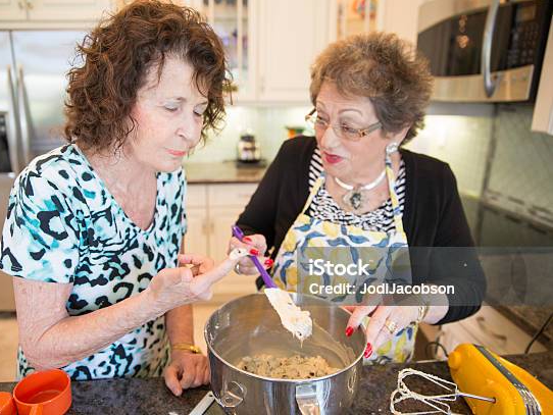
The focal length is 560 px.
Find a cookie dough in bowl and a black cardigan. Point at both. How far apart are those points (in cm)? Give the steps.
Cookie dough in bowl: at (287, 366), depth ≈ 96.7 cm
Black cardigan: at (418, 218), depth ≈ 117.4 cm
Difference in the image plane ≈ 38.9 cm
Depth difference = 117.4 − 96.7 = 20.7 cm
Distance = √(difference in the image plane² + depth difference²) = √(38.9² + 20.7²) = 44.1 cm
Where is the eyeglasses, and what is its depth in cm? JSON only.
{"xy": [340, 127], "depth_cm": 115.1}
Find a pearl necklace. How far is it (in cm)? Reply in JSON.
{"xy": [357, 191], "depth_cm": 121.8}
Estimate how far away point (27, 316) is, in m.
0.90
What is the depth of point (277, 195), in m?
1.29
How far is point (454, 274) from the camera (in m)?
1.06
